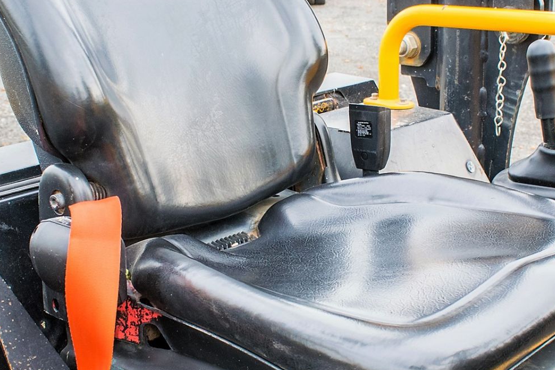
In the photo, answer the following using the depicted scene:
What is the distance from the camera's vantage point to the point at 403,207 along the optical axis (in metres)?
1.69

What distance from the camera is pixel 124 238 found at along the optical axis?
5.14 feet

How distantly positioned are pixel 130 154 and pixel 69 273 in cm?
33

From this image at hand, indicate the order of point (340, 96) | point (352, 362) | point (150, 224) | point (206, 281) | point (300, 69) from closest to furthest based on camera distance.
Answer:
point (352, 362), point (206, 281), point (150, 224), point (300, 69), point (340, 96)

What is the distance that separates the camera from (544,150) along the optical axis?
185cm

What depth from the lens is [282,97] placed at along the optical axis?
181cm

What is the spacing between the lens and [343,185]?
181cm

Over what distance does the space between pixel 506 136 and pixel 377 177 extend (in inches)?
32.5

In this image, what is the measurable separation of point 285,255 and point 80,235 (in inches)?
14.8

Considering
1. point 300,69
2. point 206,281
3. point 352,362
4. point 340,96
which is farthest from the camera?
point 340,96

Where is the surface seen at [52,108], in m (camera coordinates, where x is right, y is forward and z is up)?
(-0.37, 1.49, 0.12)

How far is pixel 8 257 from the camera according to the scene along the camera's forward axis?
5.82 feet

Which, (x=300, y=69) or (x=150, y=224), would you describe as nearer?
(x=150, y=224)

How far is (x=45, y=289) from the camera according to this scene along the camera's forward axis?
5.24ft

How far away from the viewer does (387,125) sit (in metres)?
1.95

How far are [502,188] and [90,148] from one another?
76 centimetres

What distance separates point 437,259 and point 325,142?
0.62m

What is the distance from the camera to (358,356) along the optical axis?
1111 mm

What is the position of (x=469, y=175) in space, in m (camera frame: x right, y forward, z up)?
(0.47, 2.24, 0.02)

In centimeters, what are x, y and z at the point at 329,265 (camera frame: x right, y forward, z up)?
(8, 146, -13)

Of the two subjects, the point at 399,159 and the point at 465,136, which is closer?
the point at 399,159

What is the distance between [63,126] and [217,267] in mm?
344
